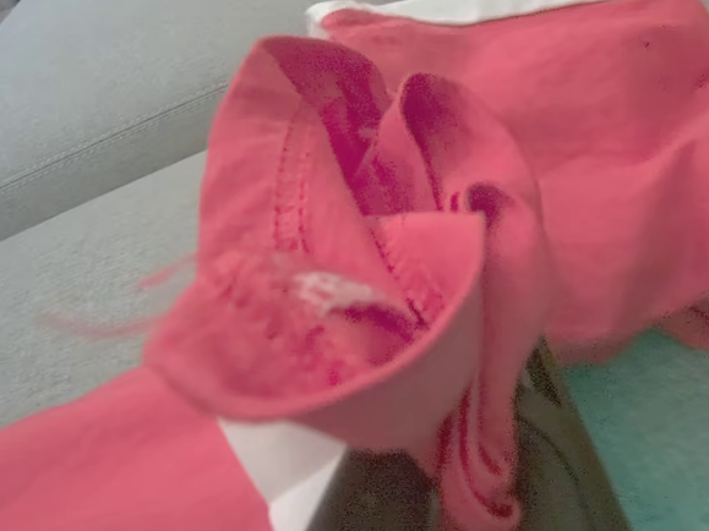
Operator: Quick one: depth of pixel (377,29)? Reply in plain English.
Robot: The depth of pixel (377,29) is 0.187 meters.
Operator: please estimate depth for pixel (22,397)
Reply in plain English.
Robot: Pixel (22,397) appears at a camera distance of 0.221 meters.
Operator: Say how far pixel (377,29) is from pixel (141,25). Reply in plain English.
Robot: A string stretched from pixel (377,29) to pixel (141,25) would measure 0.509 meters.
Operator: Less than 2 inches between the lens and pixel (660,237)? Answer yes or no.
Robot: No.
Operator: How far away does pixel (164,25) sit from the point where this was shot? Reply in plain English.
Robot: The z-distance from the camera to pixel (164,25) is 0.605 meters.
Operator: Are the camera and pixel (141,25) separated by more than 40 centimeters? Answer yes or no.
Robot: Yes.
